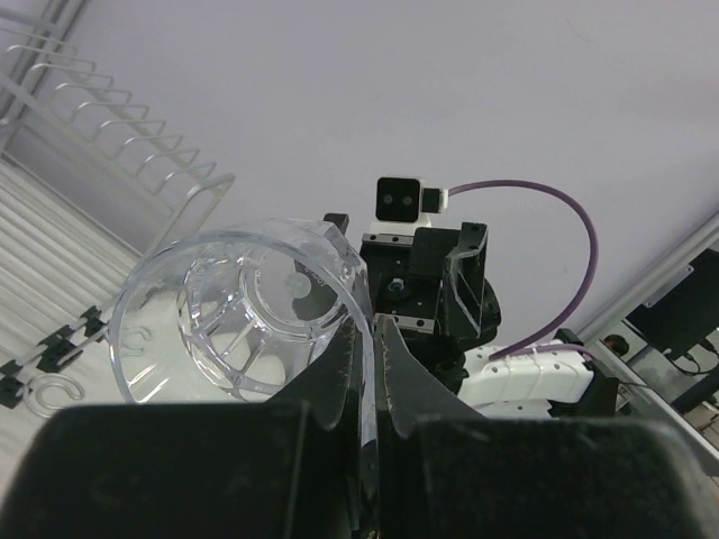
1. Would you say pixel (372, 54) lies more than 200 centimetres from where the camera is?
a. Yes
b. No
b
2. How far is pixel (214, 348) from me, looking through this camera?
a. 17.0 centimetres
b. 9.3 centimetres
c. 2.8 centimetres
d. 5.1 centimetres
a
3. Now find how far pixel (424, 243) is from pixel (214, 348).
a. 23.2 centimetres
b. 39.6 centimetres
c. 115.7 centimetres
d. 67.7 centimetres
a
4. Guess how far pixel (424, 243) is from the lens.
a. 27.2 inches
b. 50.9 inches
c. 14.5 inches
c
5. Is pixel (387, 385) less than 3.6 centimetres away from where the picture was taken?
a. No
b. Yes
a
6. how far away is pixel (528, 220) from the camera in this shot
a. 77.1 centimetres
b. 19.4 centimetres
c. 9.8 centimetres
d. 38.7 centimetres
a
